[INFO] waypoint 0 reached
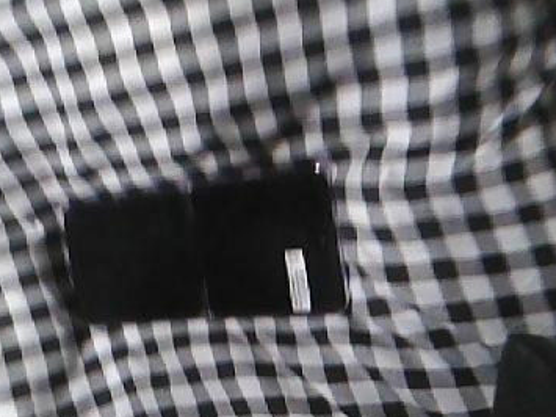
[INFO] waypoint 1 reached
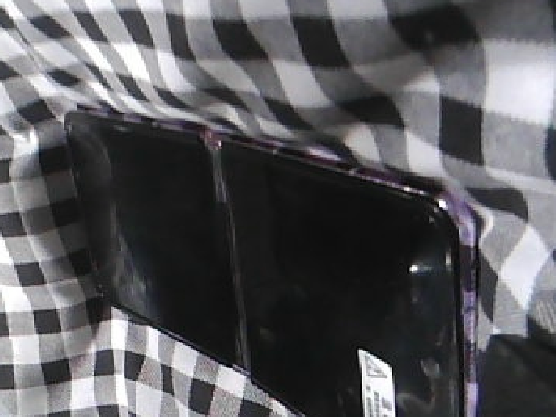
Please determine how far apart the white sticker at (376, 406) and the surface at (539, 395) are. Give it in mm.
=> about 94 millimetres
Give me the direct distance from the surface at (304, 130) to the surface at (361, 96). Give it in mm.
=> about 25 millimetres
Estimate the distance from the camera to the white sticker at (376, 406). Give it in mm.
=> about 160 millimetres
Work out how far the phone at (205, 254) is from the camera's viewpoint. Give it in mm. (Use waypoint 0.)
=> about 415 millimetres
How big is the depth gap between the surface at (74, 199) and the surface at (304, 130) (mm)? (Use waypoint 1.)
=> about 134 millimetres
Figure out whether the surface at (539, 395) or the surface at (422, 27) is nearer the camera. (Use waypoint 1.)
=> the surface at (539, 395)
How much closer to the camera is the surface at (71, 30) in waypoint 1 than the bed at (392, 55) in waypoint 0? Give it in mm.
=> 141 millimetres
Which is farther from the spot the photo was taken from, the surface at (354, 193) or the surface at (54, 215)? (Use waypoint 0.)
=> the surface at (54, 215)
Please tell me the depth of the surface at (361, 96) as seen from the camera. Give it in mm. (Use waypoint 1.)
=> about 123 millimetres
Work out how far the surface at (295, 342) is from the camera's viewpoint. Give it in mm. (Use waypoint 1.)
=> about 179 millimetres
